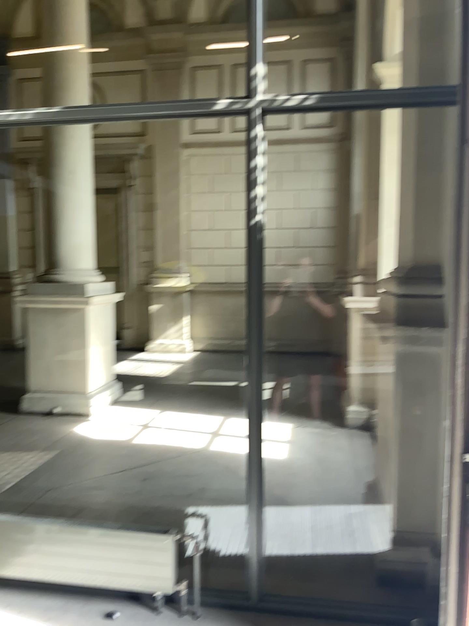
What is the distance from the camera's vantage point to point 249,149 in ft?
7.60

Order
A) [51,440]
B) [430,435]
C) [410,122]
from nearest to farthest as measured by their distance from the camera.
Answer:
[430,435]
[410,122]
[51,440]

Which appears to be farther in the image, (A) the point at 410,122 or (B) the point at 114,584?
(A) the point at 410,122

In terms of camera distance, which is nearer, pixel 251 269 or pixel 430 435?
pixel 251 269

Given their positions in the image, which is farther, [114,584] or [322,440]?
[322,440]

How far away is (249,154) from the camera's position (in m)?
2.33

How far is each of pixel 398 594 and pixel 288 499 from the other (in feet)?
3.81

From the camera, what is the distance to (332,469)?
4090mm

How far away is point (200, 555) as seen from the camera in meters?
2.90

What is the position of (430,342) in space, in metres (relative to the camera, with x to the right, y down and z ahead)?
(0.97, 0.18, 2.57)

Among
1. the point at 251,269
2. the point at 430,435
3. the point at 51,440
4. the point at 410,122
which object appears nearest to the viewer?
the point at 251,269

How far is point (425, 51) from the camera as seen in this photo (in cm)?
273

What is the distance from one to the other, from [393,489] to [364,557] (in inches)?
18.3

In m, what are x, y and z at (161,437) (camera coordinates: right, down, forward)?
(-0.66, 1.21, 4.79)

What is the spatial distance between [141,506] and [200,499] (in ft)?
1.30

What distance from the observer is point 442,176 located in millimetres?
2533

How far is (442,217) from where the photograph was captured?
8.27 ft

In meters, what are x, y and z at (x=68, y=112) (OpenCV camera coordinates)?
(-0.76, -0.89, 2.40)

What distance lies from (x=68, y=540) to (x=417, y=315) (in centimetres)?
204

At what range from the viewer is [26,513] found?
3418mm

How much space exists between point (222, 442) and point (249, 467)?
1.38 m

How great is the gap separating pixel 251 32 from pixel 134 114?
0.64 meters

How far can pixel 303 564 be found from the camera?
2.78 metres
